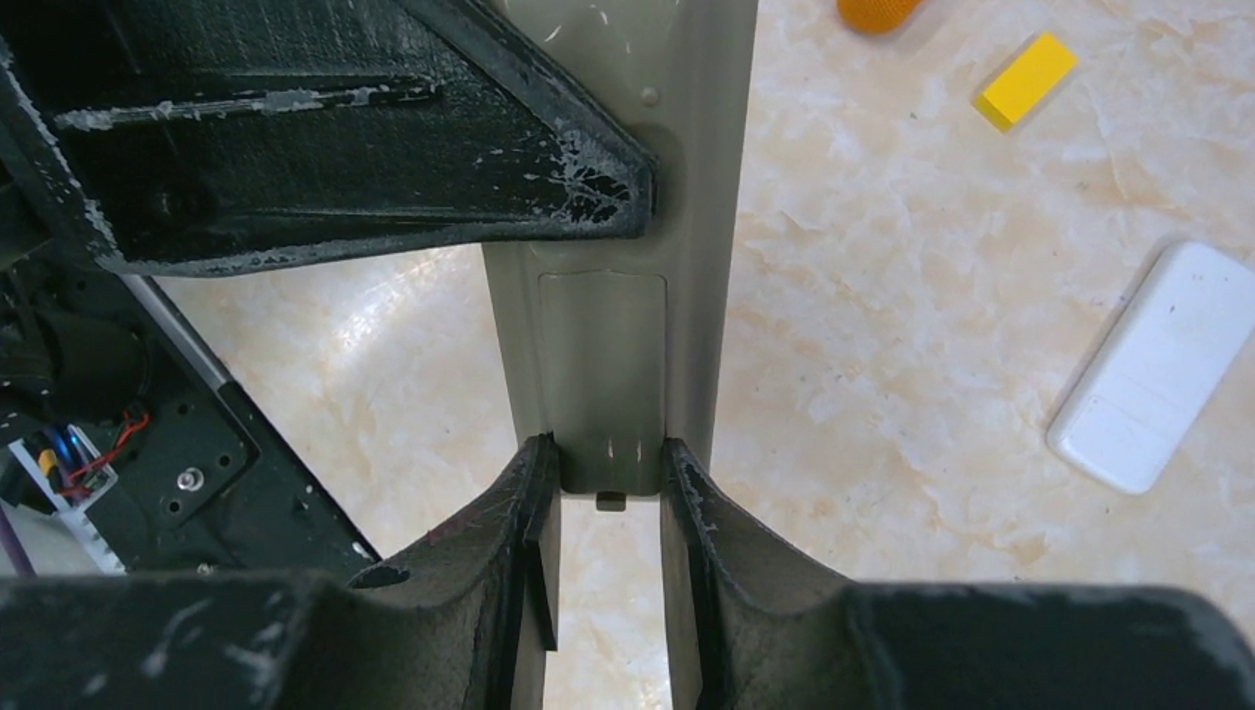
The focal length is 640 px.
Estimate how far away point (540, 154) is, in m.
0.092
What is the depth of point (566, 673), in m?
0.360
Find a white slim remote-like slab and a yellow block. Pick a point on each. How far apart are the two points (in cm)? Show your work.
White slim remote-like slab: at (1155, 366), depth ~ 33.1 cm
Yellow block: at (1027, 79), depth ~ 34.7 cm
Offset across the image ~ 16.7 cm
Depth offset = 34.7 - 33.1 = 1.6 cm
Distance = sqrt(offset across the image**2 + depth offset**2) = sqrt(16.7**2 + 1.6**2) = 16.8 cm
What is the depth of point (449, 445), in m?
0.370
